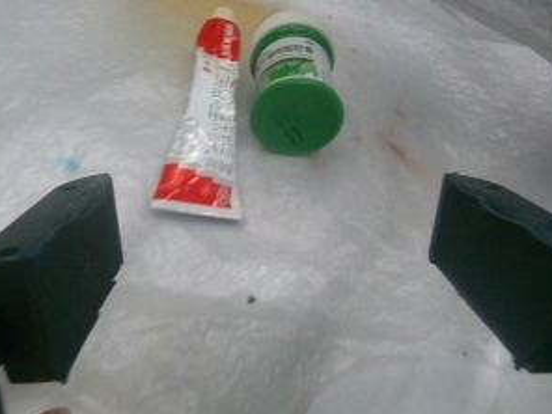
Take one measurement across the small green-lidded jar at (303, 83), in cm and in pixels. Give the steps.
True span ~ 3.1 cm
Edges: (256, 83), (331, 83)
Span in pixels = 331 - 256 = 75 px
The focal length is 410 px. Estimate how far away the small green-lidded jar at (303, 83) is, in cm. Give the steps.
Distance from the camera = focal length * true span / span in pixels = 410 * 3.1 / 75 = 16.9 cm
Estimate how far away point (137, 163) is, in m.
0.167
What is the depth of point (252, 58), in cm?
19.0
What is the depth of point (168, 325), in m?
0.131
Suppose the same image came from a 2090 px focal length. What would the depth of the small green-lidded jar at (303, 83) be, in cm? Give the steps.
Distance from the camera = focal length * true span / span in pixels = 2090 * 3.1 / 75 = 86.4 cm
